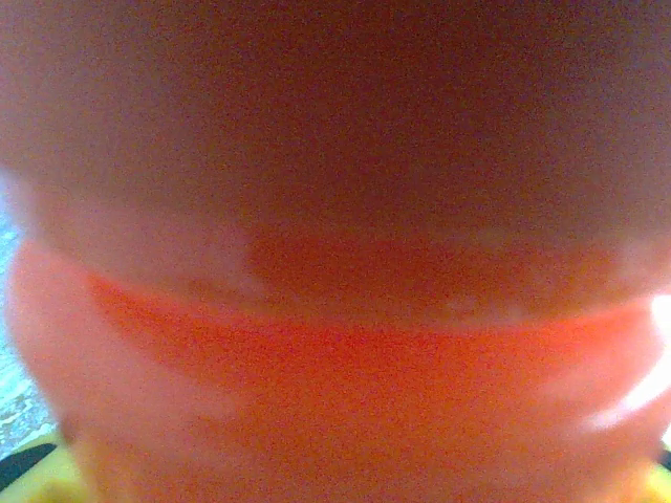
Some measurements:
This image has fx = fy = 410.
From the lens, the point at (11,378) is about 14in away.
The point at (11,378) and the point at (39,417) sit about 2in from each other.
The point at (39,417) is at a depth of 14in.
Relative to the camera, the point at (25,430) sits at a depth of 14in.
